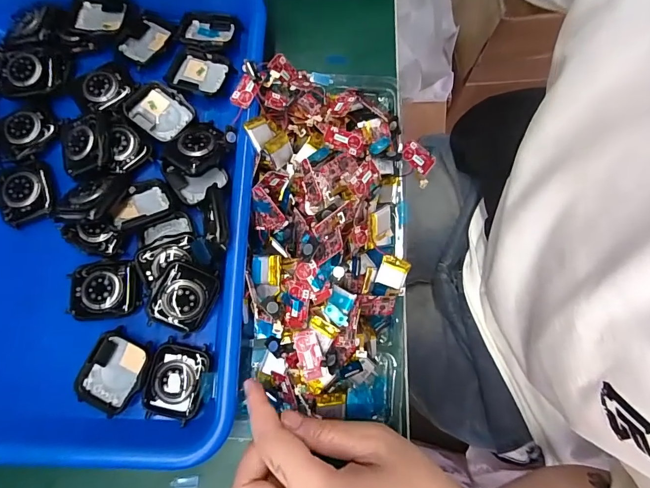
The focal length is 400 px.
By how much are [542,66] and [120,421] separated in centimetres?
83.3

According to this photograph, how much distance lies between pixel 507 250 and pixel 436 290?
121mm

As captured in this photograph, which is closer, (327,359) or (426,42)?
(327,359)

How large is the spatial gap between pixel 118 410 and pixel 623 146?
31.9 cm

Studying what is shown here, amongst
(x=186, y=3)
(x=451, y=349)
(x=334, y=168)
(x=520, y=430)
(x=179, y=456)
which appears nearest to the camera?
(x=179, y=456)

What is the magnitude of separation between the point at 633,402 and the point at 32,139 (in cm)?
39.4

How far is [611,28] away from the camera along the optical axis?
20.9cm

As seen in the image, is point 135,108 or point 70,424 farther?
point 135,108

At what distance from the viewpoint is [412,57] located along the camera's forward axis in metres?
0.753

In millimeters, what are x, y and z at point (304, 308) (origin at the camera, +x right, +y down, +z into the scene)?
(-12, 39, 244)

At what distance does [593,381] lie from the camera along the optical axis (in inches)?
8.67

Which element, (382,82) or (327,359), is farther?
(382,82)

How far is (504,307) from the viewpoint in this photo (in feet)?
1.111

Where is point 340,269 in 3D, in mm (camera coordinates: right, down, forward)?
(10, 16, 256)

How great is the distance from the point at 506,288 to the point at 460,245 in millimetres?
112

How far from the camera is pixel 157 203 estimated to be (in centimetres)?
26.8

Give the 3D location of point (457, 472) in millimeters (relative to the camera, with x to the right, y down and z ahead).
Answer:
(242, 415, 737)

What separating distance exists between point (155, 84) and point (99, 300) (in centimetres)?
15.8

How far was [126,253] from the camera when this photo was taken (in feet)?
0.879

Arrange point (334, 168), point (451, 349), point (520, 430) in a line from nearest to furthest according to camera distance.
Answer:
point (334, 168), point (520, 430), point (451, 349)

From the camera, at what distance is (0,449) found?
0.222 m

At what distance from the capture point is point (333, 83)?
304mm

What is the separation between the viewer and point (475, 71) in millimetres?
738
